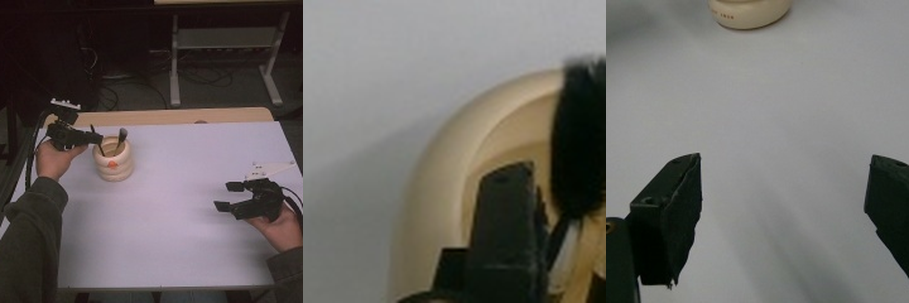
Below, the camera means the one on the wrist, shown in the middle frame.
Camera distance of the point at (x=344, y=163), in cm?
Somewhere near 25 centimeters.
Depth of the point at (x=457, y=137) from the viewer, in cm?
14 centimeters from the camera.
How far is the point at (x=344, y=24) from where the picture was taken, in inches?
Somewhere near 11 inches.
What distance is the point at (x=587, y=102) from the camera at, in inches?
Its depth is about 5 inches.
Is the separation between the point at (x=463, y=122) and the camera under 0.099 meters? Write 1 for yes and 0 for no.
0
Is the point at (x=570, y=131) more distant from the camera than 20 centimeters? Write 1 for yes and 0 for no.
0
